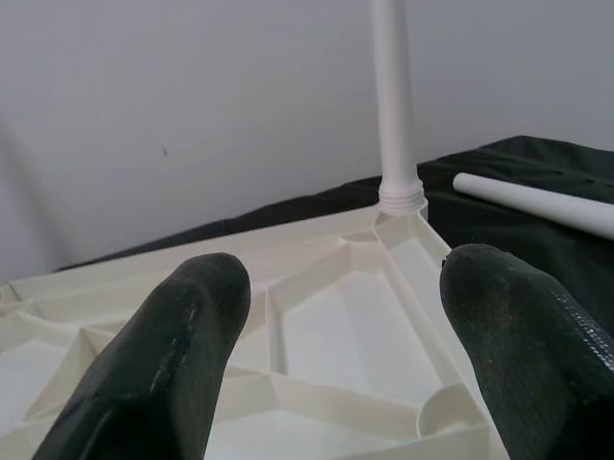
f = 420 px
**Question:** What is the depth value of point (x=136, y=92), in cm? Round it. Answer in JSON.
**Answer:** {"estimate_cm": 53}

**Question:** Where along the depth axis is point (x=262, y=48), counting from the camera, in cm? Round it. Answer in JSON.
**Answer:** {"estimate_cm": 55}

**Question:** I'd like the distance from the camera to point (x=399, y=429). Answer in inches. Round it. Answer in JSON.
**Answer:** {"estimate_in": 9}

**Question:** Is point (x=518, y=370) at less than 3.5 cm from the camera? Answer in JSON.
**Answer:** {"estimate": false}

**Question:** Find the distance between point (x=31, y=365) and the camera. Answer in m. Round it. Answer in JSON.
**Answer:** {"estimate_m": 0.36}

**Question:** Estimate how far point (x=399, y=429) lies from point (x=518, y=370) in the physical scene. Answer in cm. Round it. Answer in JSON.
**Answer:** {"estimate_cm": 18}

